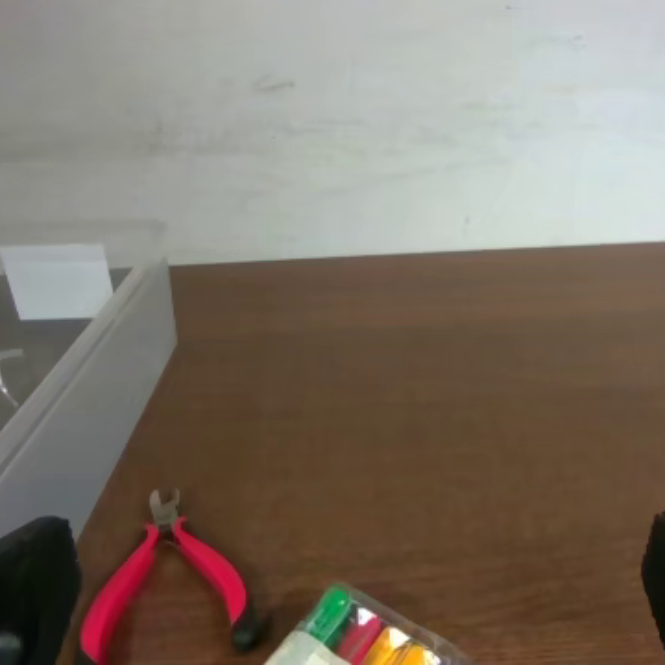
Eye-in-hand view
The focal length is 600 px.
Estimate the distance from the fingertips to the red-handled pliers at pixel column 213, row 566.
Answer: 8.6 in, roughly.
